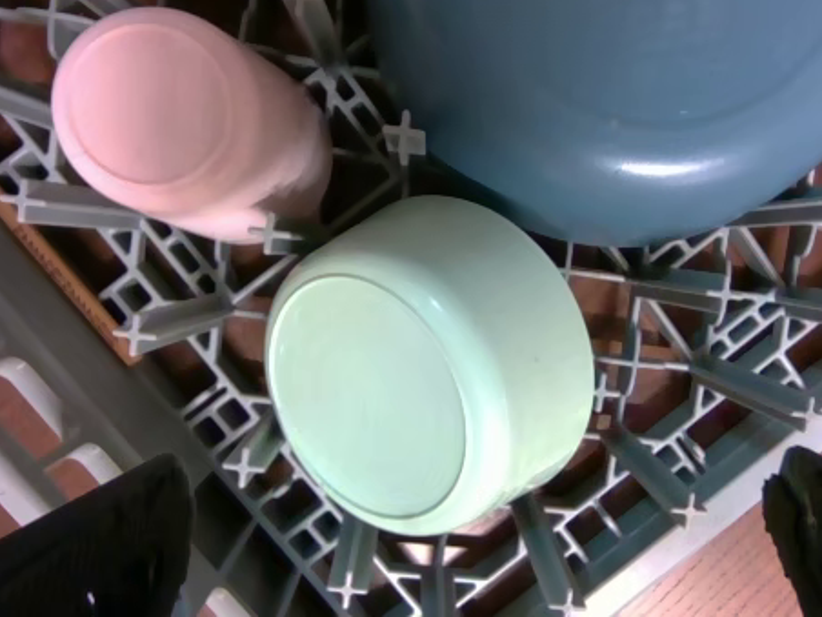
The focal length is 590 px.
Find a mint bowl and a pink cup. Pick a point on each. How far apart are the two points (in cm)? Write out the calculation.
Mint bowl: pixel (422, 372), depth ≈ 17.1 cm
Pink cup: pixel (186, 117), depth ≈ 16.2 cm
Gap in the image plane ≈ 9.6 cm
Depth gap = 17.1 - 16.2 = 0.9 cm
Distance = √(gap in the image plane² + depth gap²) = √(9.6² + 0.9²) = 9.6 cm
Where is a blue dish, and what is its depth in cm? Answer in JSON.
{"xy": [641, 71], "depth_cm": 18.4}
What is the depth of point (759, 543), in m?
0.31
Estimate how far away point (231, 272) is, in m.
0.26
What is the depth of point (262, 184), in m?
0.18
